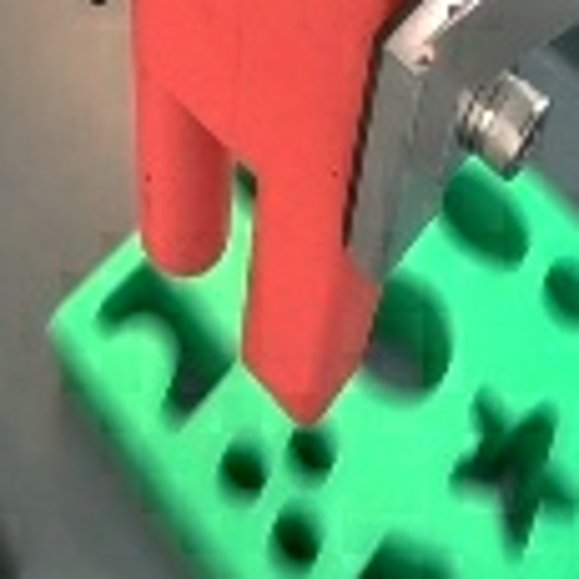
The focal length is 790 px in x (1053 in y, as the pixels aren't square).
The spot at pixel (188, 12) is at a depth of 0.139 meters.
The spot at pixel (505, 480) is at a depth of 0.410 meters.
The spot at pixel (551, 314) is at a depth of 0.400 meters.
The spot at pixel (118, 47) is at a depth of 0.503 meters.
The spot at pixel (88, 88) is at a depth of 0.487 meters.
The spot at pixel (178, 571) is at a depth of 0.379 meters.
